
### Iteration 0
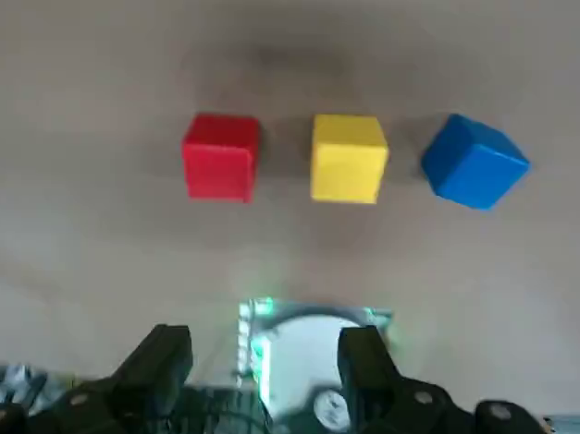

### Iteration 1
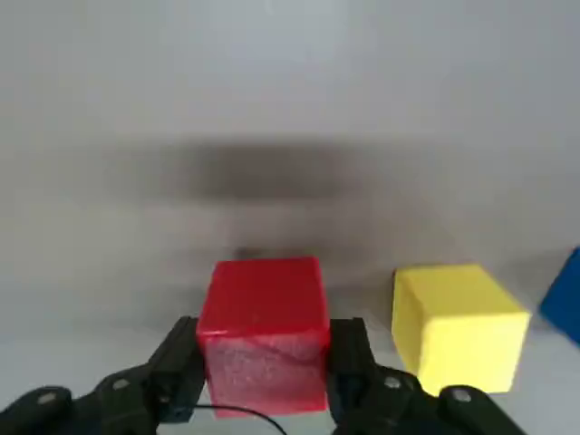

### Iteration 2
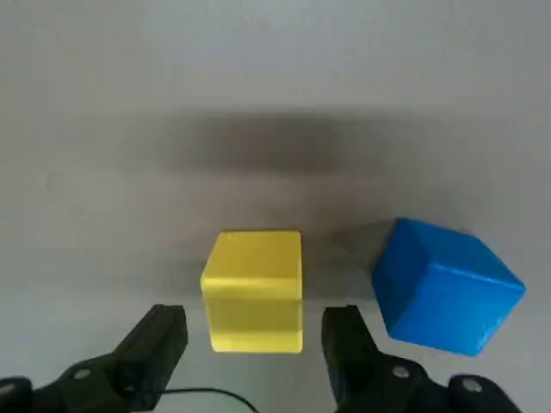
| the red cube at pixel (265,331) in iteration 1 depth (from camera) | 4.6 inches |
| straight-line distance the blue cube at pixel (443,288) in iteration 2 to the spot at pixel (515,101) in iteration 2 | 3.9 inches |
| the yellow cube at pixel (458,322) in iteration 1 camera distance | 6.5 inches |
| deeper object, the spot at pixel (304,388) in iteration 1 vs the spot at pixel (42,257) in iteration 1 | the spot at pixel (42,257) in iteration 1 |
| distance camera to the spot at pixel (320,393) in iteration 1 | 4.9 inches |
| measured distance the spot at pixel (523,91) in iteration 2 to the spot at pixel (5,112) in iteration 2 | 10.4 inches |
